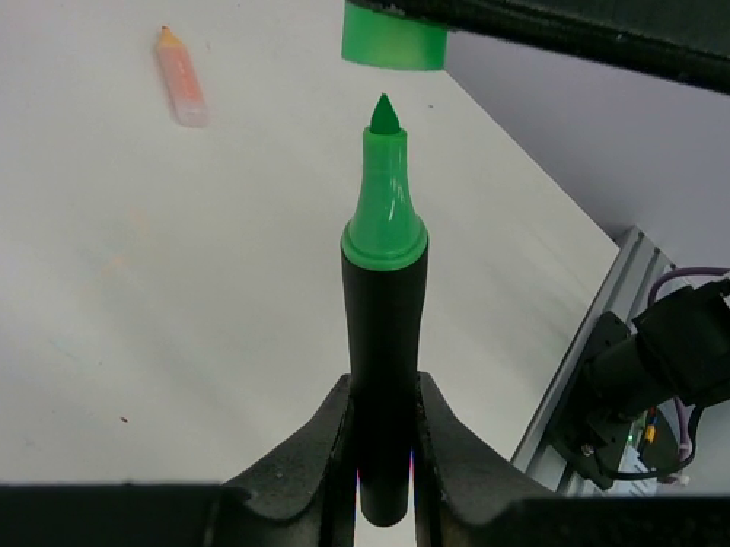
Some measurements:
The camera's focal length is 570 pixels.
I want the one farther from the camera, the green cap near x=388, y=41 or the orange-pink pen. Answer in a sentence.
That would be the orange-pink pen.
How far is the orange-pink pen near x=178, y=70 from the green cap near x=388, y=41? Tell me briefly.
43.9 cm
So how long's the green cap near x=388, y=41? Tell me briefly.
Approximately 1.4 cm.
